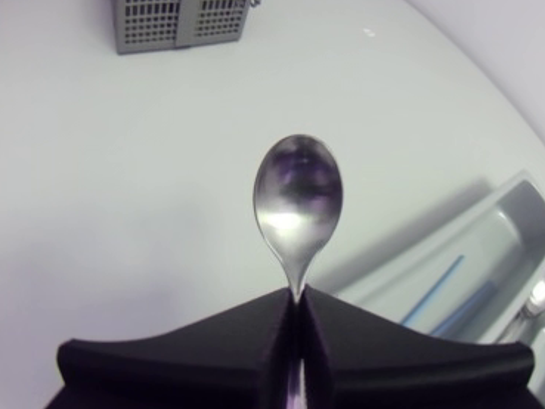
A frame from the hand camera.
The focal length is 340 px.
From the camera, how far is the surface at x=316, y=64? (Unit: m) 0.373 m
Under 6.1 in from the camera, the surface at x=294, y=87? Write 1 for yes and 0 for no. 0
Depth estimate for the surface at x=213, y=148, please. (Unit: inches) 10.7 in
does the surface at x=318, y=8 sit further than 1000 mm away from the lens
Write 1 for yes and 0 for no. 0
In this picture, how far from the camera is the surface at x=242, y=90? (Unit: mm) 316 mm
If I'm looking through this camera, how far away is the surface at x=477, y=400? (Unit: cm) 3.6 cm
